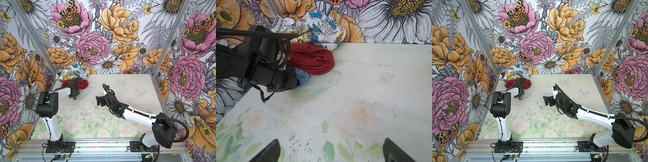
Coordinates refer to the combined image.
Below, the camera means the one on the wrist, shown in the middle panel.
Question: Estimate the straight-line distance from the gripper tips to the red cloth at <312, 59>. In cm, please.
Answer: ~34.1 cm

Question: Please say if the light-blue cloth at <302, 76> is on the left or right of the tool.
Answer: left

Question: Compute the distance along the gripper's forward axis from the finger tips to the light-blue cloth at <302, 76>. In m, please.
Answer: ~0.339 m

